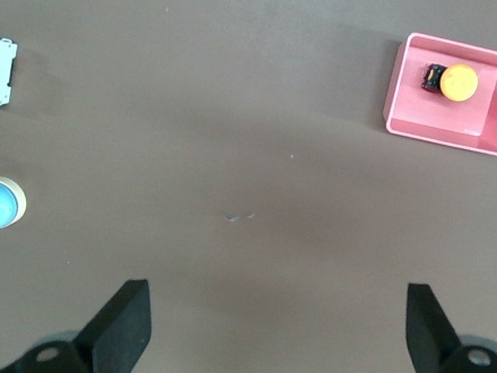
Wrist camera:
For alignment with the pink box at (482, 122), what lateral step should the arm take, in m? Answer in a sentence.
The sideways correction needed to align the end effector with the pink box at (482, 122) is 0.229m to the right.
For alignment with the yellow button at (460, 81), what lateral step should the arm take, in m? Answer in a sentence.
The sideways correction needed to align the end effector with the yellow button at (460, 81) is 0.169m to the right.
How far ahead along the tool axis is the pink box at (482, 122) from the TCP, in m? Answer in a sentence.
To be level with the pink box at (482, 122), the gripper must still advance 0.385m.
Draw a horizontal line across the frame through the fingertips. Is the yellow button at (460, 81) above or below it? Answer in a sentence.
The yellow button at (460, 81) appears above the fingertips in the frame.
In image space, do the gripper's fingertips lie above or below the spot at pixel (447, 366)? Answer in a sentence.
The gripper's fingertips appear above the spot at pixel (447, 366) in the shot.
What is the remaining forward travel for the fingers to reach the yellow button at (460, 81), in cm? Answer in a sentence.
In the gripper's forward direction, the gap from the tips to the yellow button at (460, 81) measures 30.0cm.
